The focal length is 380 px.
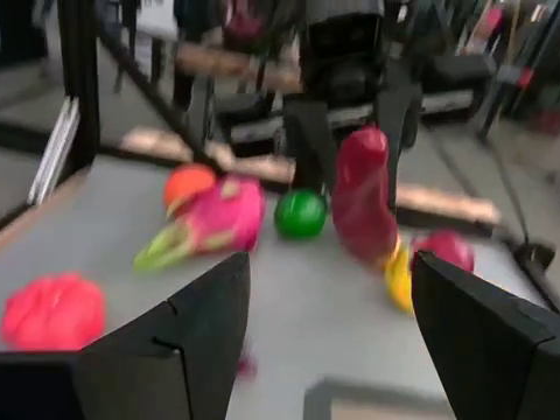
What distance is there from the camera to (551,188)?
3281 millimetres

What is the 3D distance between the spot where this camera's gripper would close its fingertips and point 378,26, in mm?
185

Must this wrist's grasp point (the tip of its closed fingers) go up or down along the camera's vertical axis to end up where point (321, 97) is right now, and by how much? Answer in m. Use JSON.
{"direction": "up", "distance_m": 0.093}

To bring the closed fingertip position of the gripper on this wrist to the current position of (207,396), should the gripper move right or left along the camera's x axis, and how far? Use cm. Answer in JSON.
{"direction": "left", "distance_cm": 3.1}

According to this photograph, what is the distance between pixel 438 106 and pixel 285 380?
0.273 m

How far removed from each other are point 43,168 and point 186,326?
578 mm

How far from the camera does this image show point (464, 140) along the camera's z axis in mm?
4016

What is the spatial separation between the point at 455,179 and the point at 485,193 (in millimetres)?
258

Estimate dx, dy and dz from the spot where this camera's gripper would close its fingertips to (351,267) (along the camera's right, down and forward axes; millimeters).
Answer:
(81, 61, 408)

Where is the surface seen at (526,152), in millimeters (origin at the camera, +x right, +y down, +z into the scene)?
(2778, -649, 4077)

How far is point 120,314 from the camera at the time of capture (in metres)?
0.390

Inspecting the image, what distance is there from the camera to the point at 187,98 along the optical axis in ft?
5.570

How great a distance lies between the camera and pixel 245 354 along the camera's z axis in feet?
1.107

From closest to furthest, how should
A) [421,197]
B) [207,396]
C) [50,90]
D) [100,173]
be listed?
[207,396] < [100,173] < [421,197] < [50,90]

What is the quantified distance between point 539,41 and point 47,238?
4771mm

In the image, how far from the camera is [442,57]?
0.241m

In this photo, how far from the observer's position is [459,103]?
0.845ft

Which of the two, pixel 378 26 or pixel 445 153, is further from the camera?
pixel 445 153

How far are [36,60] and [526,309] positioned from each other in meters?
4.025

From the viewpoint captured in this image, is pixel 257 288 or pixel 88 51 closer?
pixel 257 288

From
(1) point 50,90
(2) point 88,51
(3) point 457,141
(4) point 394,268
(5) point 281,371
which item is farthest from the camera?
(3) point 457,141

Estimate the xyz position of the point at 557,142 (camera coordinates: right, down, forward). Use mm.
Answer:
(3455, -835, 4482)

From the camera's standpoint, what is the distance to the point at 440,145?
12.175 feet

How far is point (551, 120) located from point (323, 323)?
195.59 inches

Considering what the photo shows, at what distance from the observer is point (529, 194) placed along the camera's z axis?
3.074 metres

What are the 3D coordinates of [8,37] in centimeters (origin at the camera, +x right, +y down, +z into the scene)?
(-205.0, -130.4, 297.7)

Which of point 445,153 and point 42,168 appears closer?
point 42,168
